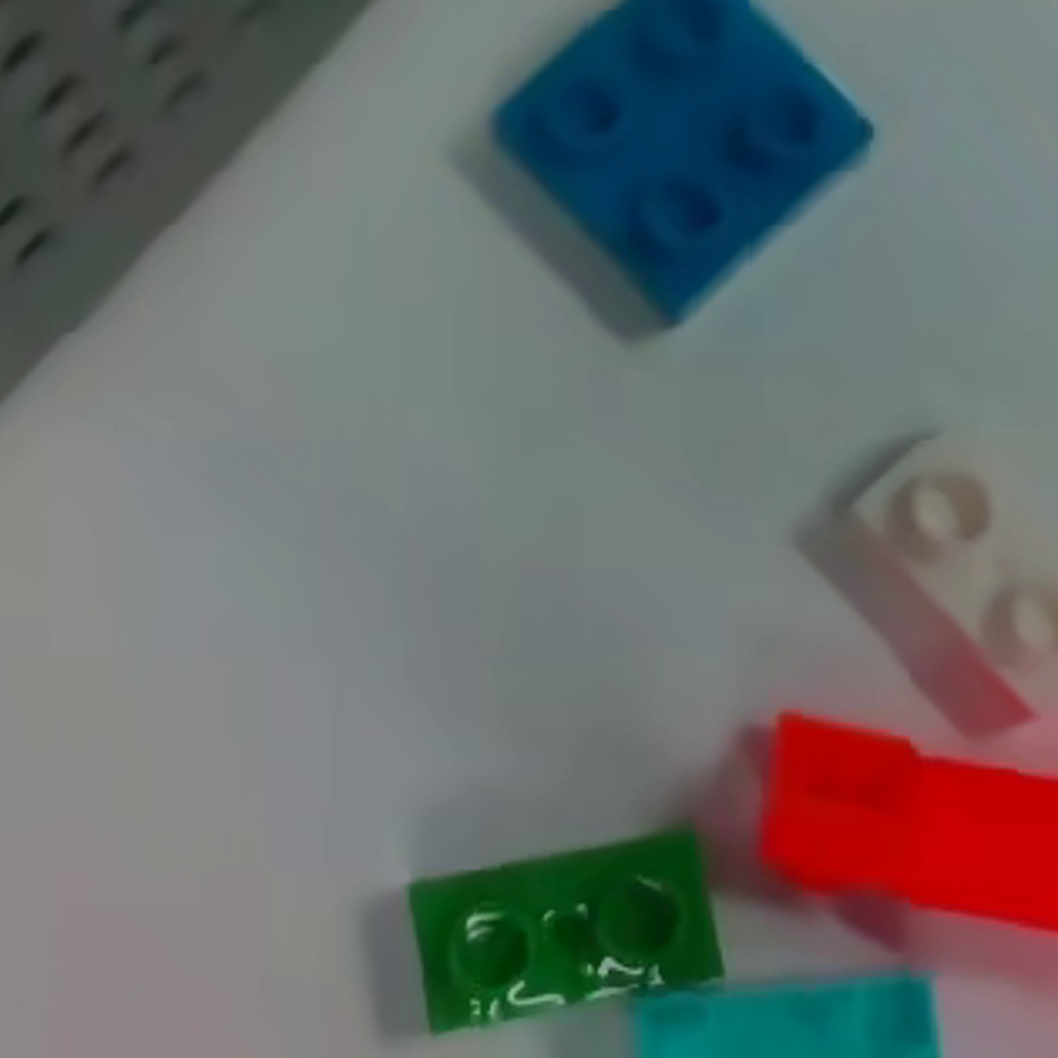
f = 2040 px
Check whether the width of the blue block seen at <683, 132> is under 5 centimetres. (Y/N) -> Y.
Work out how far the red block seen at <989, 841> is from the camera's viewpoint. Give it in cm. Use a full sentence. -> The range from the camera to the red block seen at <989, 841> is 21.3 centimetres.
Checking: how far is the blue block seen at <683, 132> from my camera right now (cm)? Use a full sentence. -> The distance between the lens and the blue block seen at <683, 132> is 22.8 centimetres.
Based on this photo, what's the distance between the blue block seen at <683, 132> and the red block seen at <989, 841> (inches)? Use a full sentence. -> The straight-line distance between the blue block seen at <683, 132> and the red block seen at <989, 841> is 3.3 inches.
